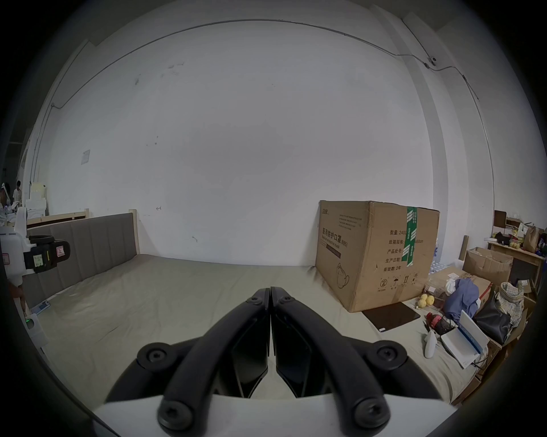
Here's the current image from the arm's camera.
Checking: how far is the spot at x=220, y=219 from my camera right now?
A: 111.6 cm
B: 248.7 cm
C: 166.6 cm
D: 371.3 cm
A
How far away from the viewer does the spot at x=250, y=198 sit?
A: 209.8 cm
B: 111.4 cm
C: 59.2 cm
B
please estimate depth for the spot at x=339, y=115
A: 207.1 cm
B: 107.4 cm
B
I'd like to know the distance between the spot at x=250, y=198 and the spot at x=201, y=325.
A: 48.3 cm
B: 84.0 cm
B
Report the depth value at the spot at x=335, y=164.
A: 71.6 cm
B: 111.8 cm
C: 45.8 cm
B
